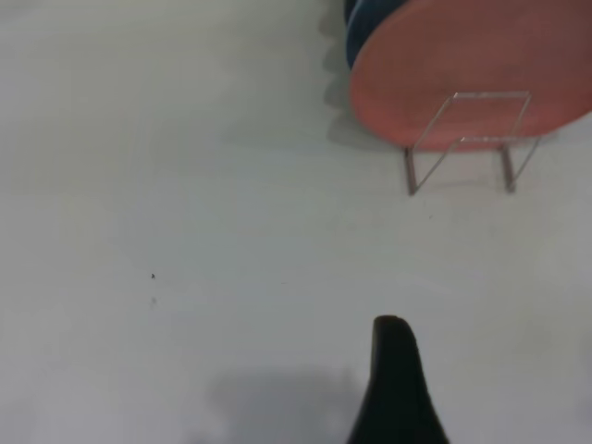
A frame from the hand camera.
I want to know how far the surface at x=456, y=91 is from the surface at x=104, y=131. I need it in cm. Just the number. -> 32.3
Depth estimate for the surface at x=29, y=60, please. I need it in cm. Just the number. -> 56.2
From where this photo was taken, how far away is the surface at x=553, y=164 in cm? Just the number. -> 52.3
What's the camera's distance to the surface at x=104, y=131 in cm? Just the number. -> 54.0
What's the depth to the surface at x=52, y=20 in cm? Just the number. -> 57.3
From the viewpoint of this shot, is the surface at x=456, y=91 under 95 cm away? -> Yes
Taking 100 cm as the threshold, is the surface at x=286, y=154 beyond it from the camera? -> No
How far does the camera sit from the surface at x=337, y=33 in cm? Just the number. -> 56.3
